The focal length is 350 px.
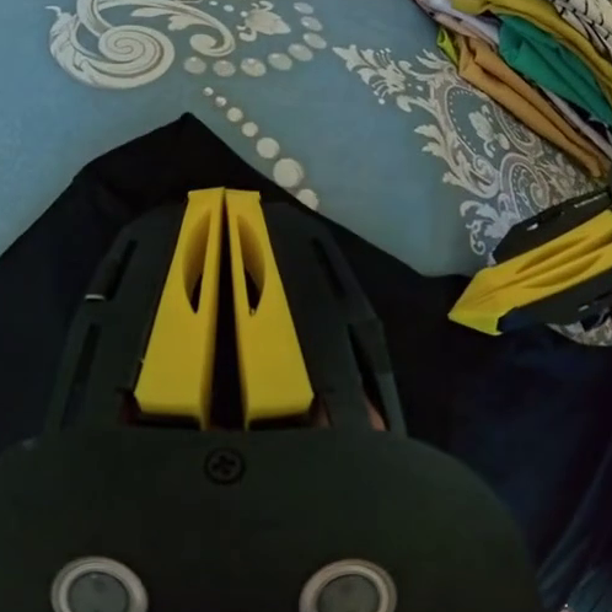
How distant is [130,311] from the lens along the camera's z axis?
0.075m

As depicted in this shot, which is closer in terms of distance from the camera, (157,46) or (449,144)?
(157,46)

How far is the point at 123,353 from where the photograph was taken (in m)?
0.069

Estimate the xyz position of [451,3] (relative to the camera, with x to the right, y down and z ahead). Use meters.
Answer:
(0.197, -0.327, 0.286)

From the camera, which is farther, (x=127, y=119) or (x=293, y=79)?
(x=293, y=79)

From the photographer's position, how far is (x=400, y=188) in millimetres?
274

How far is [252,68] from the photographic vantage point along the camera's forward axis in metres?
0.236

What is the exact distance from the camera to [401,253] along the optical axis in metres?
0.265

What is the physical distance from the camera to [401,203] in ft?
0.893

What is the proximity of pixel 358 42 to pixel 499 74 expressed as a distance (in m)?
0.189

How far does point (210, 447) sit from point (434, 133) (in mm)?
342

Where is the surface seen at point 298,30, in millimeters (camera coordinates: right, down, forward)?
(5, -257, 259)

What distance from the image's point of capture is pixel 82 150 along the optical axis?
18.0cm

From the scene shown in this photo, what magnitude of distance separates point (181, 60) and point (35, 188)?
0.507 feet

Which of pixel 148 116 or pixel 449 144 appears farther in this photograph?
pixel 449 144

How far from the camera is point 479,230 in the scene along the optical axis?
308 millimetres

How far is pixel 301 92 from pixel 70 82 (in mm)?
191

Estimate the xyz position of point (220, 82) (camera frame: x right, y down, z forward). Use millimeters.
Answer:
(-62, -172, 223)

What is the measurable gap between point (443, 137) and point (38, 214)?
358 mm

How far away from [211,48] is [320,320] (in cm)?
26.6

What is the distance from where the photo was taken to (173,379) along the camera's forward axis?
0.069 meters

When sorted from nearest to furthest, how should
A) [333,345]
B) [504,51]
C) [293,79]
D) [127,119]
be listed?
1. [333,345]
2. [127,119]
3. [293,79]
4. [504,51]

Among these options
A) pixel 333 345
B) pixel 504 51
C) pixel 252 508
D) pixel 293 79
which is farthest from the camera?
pixel 504 51
